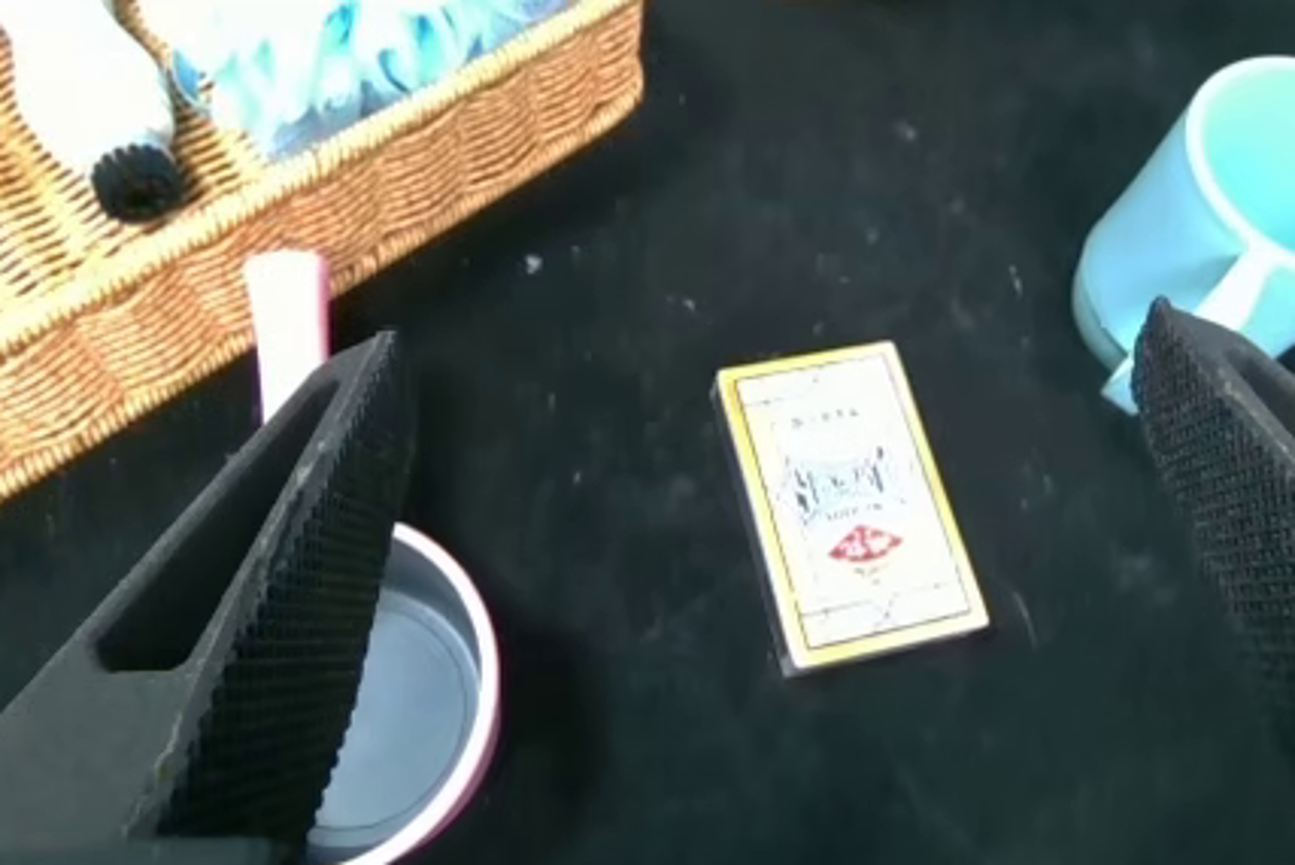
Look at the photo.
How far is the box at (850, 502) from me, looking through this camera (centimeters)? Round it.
Approx. 30 centimeters.

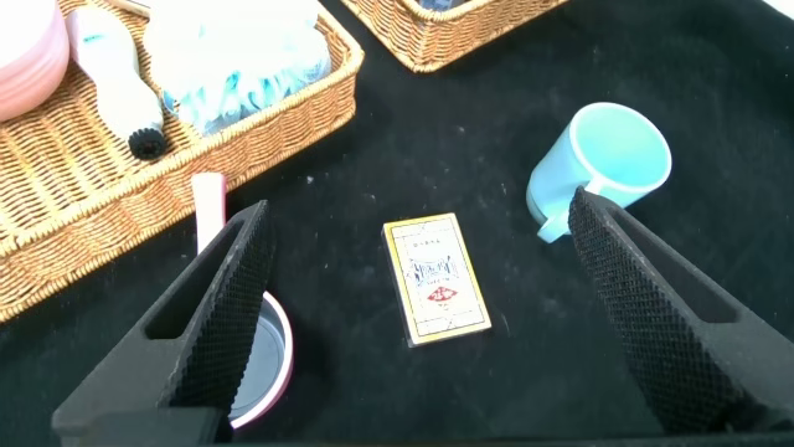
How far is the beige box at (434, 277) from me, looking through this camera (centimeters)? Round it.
Approx. 31 centimeters.

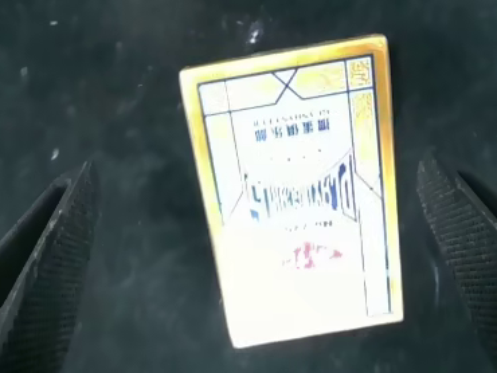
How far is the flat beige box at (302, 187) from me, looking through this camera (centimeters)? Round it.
Approx. 14 centimeters.

